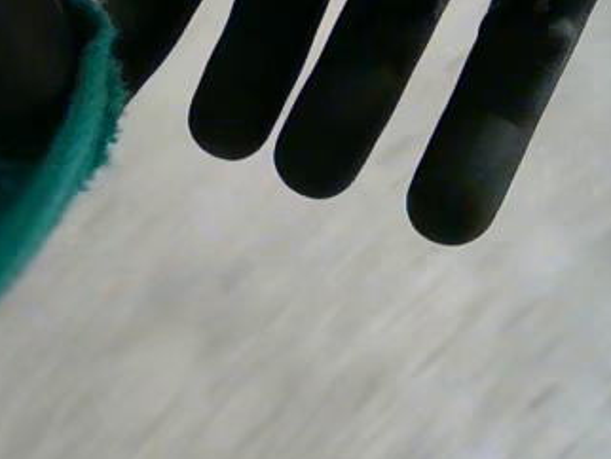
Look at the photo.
the surface at column 38, row 346 distance to camera: 46.7 centimeters
the surface at column 88, row 452 depth: 46.9 centimeters
farther object (the surface at column 162, row 302 | the surface at column 372, row 173): The surface at column 372, row 173
depth order the surface at column 124, row 207 vs the surface at column 530, row 245 - farther: The surface at column 530, row 245
